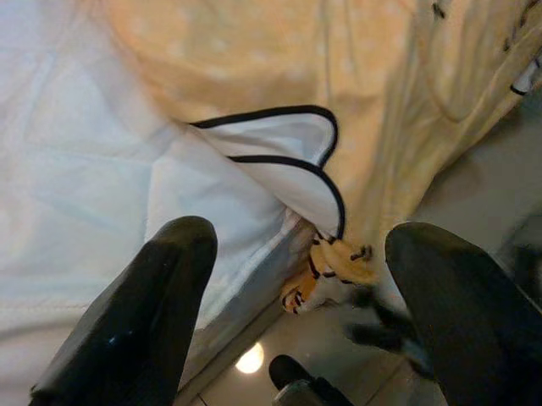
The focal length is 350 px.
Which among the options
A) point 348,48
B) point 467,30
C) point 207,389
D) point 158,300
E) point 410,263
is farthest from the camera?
point 207,389

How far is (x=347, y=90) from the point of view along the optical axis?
0.238 metres

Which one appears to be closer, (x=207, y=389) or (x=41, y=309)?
(x=41, y=309)

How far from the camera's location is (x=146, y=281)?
2.58 inches

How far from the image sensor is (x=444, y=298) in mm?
75

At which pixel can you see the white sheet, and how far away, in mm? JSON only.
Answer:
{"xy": [75, 186], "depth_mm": 225}

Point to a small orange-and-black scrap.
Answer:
[326,271]

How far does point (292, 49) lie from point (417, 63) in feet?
0.327

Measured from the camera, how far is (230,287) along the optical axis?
0.247 m

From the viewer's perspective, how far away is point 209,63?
0.211 meters

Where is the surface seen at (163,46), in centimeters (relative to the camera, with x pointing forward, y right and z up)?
(20.5, -6.7, 9.5)

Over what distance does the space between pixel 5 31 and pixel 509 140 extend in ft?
3.316

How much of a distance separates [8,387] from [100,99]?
190mm

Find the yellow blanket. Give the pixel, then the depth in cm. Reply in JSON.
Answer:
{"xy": [356, 94], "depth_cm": 23.9}

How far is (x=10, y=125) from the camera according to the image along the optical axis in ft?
0.777

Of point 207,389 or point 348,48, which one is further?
point 207,389

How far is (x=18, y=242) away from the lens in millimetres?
212

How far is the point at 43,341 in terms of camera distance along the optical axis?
206 mm

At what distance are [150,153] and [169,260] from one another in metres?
0.184

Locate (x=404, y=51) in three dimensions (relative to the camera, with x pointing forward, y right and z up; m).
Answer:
(0.250, 0.094, 0.112)
